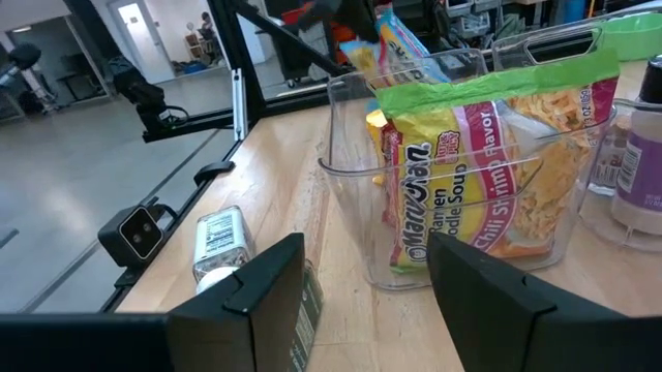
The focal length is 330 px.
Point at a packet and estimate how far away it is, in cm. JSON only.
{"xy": [479, 189], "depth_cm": 18.4}
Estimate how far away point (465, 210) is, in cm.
19.3
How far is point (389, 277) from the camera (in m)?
0.247
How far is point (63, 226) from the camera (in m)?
2.407
